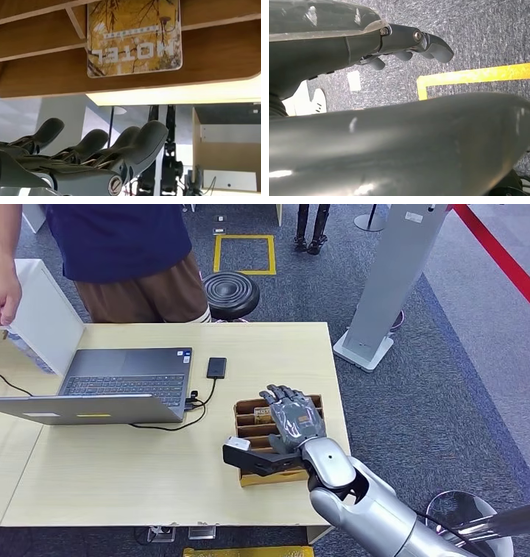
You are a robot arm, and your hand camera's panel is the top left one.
Distance between the point at (81,39) and the card at (134,31) please
Tell me briefly.
=> approx 3.3 cm
distance from camera to the card at (134,31)? Tell me briefly.
=> Roughly 14.2 cm.
depth of the point at (133,81)
Tell me briefly.
=> 16.3 cm.
From where the camera is, is the point at (14,36) the more distant one compared to the point at (215,156)? (yes/no)
=> no
From where this photo was taken, how far away is the point at (127,10)? Tell me briefly.
=> 14.4 cm or so.
Which one is more in the foreground, the point at (260,181) or the point at (152,36)? Tell me briefly.
=> Closer: the point at (152,36)
Where along the depth axis is the point at (81,39), counting from the camera? Tell me briefly.
=> Depth: 15.5 cm.
what is distance between the point at (215,156) and the point at (127,10)
Tell me briefly.
=> 255.4 cm or so.
